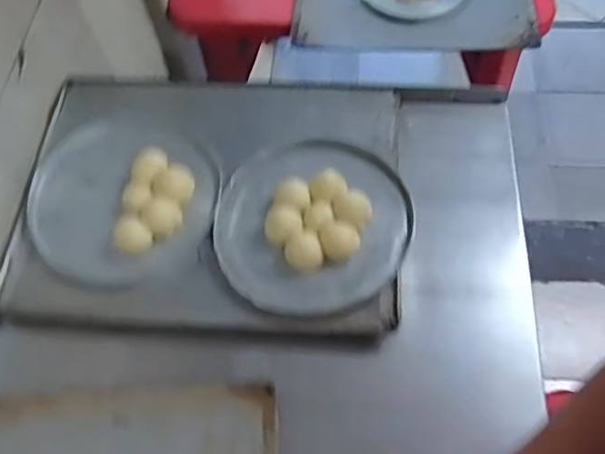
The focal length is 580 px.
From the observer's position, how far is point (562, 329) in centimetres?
149.0

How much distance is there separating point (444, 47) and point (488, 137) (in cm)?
34.7

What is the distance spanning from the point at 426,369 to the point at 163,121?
1.454 feet

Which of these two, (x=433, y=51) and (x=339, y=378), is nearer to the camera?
(x=339, y=378)

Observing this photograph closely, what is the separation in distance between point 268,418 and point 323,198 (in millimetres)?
249

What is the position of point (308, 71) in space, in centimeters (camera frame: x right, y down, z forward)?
(1.3, -30.5, 114.0)

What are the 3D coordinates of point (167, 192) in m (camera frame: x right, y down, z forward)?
(-0.160, -0.041, 0.693)

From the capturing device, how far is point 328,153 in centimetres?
71.3

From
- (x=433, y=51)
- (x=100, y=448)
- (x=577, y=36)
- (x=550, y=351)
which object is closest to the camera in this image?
(x=100, y=448)

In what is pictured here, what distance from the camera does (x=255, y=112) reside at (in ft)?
2.455

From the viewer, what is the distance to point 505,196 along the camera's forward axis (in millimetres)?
705

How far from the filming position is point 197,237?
2.216 ft

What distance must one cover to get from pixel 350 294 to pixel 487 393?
0.179m

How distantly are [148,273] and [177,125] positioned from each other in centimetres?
20.2

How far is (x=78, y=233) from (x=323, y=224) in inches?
11.39

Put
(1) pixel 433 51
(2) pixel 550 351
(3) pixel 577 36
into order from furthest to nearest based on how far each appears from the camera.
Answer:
(3) pixel 577 36 → (2) pixel 550 351 → (1) pixel 433 51

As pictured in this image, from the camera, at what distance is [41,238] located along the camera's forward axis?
0.686m

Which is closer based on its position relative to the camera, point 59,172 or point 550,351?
point 59,172

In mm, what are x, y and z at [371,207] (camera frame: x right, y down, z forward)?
(80, -23, 670)

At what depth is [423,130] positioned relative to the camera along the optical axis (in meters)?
0.771

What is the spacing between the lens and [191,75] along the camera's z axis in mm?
1226

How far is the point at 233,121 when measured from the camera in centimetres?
74.7

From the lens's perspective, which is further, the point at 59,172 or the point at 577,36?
the point at 577,36
